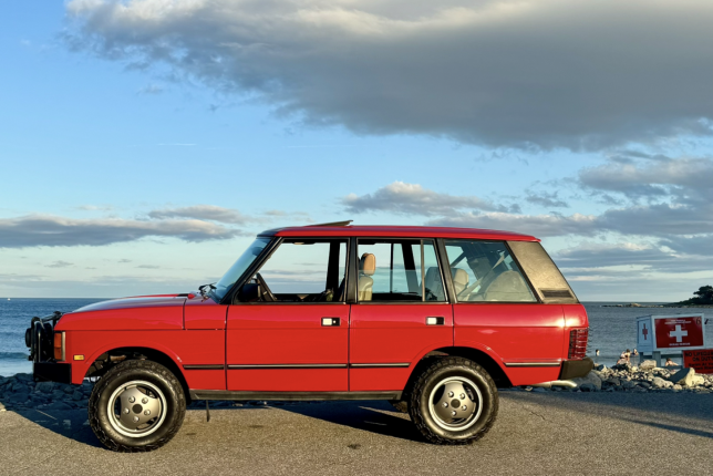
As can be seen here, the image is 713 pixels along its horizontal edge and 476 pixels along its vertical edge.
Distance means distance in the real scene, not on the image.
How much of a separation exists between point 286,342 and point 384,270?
1228 mm

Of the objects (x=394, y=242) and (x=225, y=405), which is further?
(x=225, y=405)

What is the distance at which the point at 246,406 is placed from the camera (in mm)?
9484

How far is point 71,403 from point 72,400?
1.97m

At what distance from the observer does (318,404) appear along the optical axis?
348 inches

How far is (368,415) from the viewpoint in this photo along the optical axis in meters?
8.19

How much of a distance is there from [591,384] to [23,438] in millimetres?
8838

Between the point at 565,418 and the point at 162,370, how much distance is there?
4.62 m

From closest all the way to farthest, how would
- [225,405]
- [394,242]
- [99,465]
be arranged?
[99,465]
[394,242]
[225,405]

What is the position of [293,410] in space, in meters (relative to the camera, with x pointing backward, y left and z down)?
(-8.52, 0.76, 2.08)

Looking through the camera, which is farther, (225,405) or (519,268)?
(225,405)

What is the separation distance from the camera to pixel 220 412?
846 cm

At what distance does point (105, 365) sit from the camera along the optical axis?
698 cm

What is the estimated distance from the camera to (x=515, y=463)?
6141 mm

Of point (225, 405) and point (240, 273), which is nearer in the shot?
point (240, 273)

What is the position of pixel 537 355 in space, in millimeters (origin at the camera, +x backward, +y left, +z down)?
(-6914, -1777, 1157)

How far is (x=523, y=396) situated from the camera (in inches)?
392

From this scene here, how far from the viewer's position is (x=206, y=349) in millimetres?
6617

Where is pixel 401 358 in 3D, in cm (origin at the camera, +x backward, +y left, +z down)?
(-673, -43, 115)

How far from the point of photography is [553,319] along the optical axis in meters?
6.94

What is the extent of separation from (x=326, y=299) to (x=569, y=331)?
2.44 metres

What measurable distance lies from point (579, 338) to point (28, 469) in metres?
5.18

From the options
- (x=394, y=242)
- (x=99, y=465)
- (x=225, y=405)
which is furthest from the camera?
(x=225, y=405)
